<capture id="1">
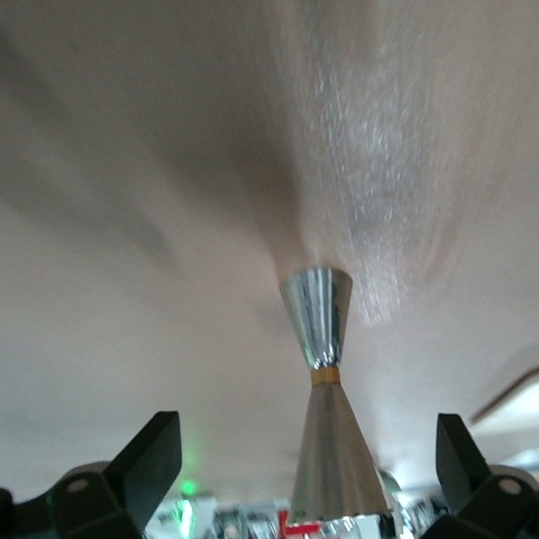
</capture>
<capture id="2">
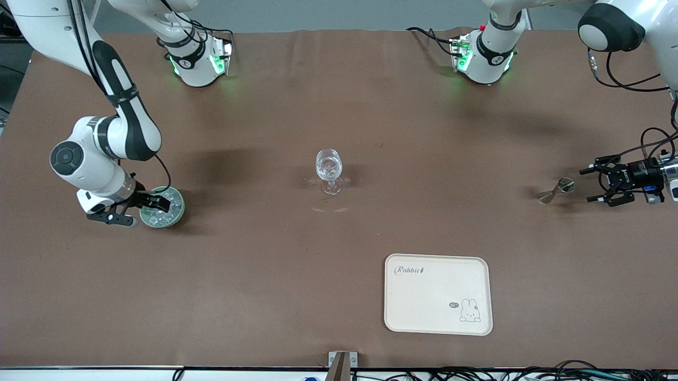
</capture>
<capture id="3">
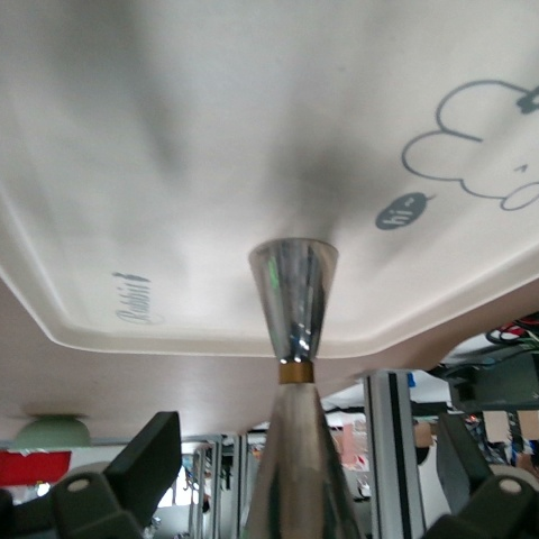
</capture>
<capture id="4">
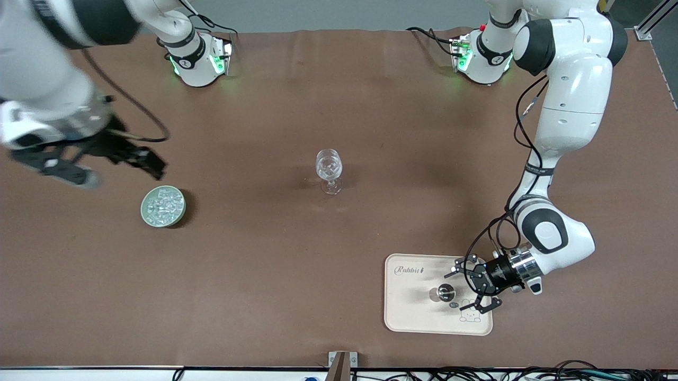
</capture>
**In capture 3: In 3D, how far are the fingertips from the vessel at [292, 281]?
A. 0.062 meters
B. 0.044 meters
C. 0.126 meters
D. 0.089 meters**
A

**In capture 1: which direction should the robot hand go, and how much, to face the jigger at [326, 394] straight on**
Right 0.006 meters, then up 0.002 meters.

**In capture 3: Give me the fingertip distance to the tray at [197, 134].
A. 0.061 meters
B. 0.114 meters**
B

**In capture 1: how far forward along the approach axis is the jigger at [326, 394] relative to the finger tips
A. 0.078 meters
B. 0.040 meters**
B

